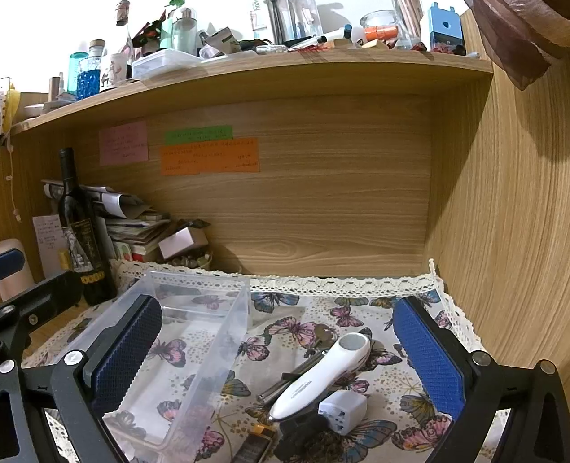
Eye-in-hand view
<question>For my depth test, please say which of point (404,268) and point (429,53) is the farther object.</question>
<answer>point (404,268)</answer>
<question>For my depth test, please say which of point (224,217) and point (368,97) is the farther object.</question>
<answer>point (224,217)</answer>
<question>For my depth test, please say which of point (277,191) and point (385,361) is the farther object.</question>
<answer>point (277,191)</answer>
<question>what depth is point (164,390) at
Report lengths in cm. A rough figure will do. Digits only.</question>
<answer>26</answer>
